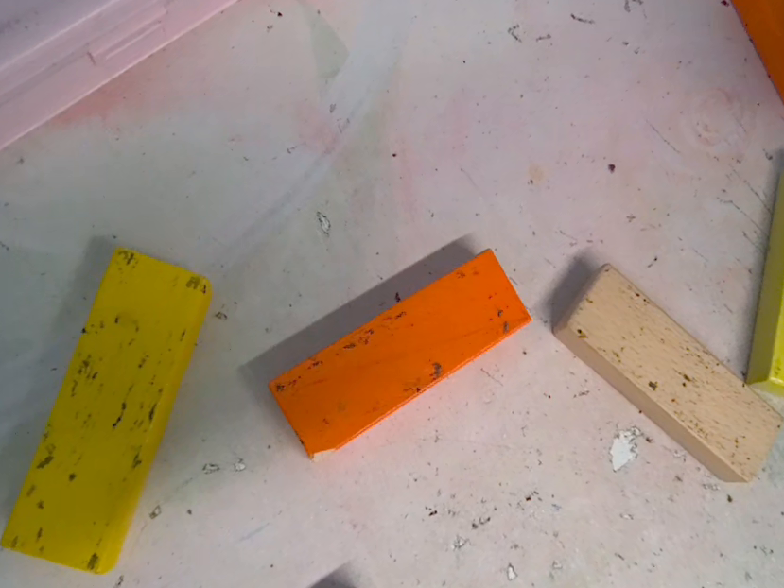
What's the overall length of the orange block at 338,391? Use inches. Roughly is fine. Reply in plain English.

The overall length of the orange block at 338,391 works out to 3 inches.

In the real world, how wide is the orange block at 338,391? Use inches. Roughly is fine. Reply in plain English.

A grasp on the orange block at 338,391 requires a jaw opening of about 1 inch.

